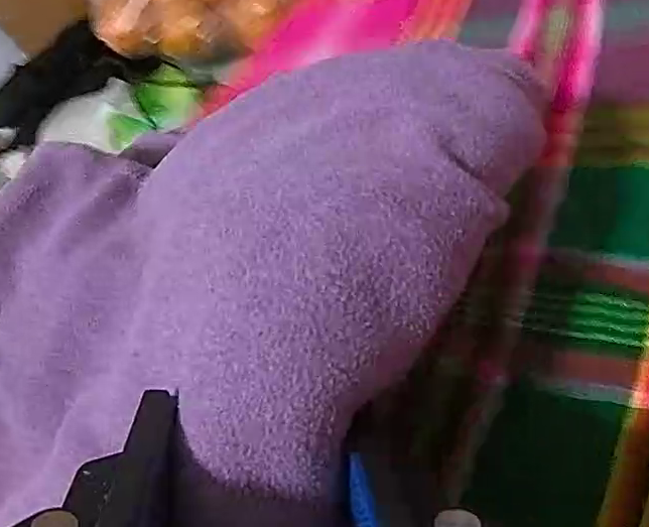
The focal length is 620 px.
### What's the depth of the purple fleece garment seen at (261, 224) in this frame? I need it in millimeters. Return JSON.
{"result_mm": 133}

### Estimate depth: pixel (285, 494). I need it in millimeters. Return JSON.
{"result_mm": 103}

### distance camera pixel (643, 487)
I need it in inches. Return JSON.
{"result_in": 4.8}

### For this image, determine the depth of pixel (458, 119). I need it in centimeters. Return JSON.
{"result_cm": 13.9}

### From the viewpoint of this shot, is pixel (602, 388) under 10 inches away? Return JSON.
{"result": true}

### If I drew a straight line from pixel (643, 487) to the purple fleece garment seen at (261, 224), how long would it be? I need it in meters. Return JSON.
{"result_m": 0.106}

